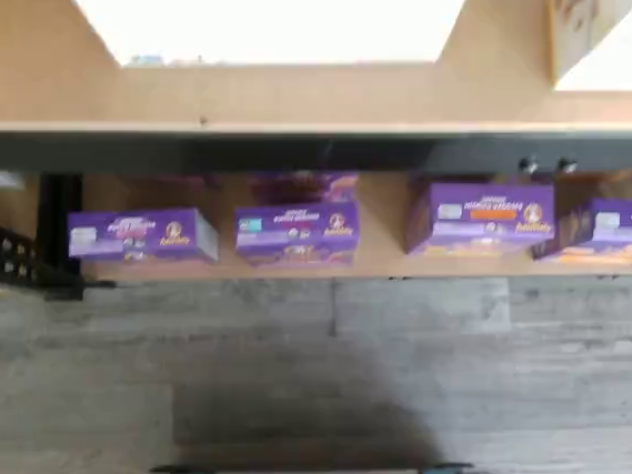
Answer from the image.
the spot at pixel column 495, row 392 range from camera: 0.989 m
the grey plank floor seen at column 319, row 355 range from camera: 1.000 m
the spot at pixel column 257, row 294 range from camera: 1.017 m
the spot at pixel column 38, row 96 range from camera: 0.302 m
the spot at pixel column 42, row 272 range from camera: 0.852 m
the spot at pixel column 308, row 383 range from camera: 0.994 m
